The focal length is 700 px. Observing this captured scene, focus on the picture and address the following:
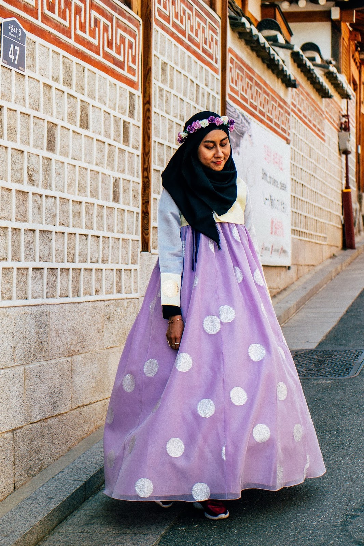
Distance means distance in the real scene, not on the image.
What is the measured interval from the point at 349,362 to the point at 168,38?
3.45 metres

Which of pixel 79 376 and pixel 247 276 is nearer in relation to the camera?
pixel 247 276

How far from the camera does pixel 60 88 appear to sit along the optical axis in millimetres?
4324

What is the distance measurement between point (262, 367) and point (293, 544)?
80cm

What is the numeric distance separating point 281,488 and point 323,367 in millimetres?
2962

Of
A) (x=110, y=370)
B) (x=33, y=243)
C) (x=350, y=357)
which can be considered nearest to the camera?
(x=33, y=243)

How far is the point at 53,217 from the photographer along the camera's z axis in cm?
426

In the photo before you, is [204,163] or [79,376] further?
[79,376]

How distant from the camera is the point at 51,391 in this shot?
413 cm

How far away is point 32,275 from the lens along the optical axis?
4031 millimetres

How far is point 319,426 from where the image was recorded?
4.81 metres

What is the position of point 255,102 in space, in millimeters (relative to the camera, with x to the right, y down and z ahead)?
(994, -2299, 9398)

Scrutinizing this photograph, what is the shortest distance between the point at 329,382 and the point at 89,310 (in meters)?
2.34

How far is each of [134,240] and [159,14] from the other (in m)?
2.16

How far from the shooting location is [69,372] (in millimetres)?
4379

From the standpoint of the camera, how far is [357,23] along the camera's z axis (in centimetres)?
1692

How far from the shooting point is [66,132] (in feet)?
14.5

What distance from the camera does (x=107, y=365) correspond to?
194 inches

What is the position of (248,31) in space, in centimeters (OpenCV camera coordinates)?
(81, -294, 849)

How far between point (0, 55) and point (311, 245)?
916 cm

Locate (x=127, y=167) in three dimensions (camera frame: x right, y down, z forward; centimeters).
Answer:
(-42, -81, 531)

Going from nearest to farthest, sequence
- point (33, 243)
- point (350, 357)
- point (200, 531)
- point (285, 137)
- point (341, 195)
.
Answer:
point (200, 531), point (33, 243), point (350, 357), point (285, 137), point (341, 195)
